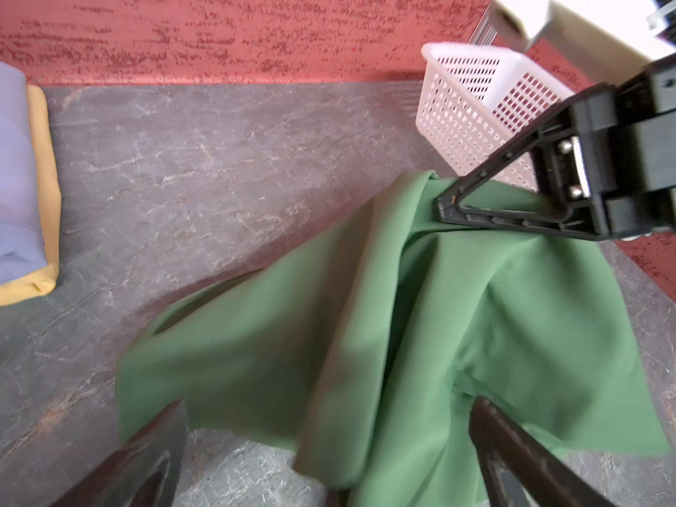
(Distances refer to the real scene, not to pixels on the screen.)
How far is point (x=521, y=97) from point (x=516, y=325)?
52.6 centimeters
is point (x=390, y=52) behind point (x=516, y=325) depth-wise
Yes
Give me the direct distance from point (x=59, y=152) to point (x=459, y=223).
37.9 centimeters
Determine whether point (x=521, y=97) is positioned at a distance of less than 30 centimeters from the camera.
No
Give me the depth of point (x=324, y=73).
51.7 centimeters
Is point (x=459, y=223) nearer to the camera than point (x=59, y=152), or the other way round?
Point (x=459, y=223)
